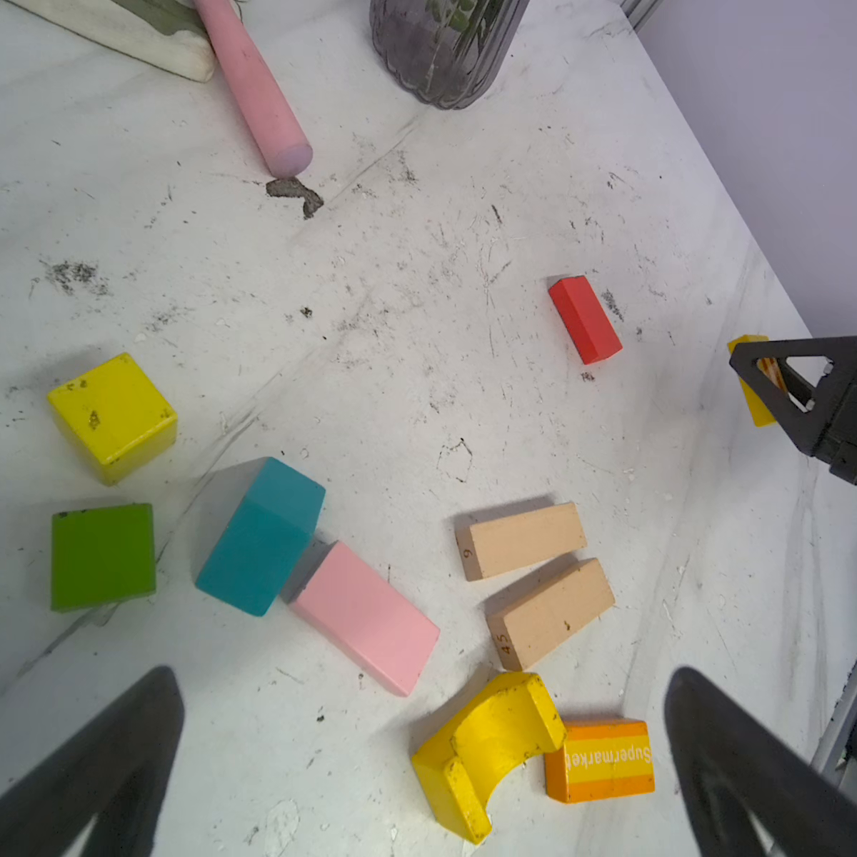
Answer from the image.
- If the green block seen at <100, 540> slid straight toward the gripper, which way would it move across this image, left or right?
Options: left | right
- right
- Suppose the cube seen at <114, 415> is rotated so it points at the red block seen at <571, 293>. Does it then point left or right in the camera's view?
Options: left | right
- right
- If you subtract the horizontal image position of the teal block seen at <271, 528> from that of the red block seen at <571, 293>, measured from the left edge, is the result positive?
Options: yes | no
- yes
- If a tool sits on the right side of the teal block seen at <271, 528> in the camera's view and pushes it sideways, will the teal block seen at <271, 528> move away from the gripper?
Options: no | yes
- yes
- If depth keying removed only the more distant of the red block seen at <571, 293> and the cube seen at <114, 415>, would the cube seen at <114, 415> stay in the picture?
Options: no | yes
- yes
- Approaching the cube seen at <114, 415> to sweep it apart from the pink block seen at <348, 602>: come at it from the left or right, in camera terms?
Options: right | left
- right
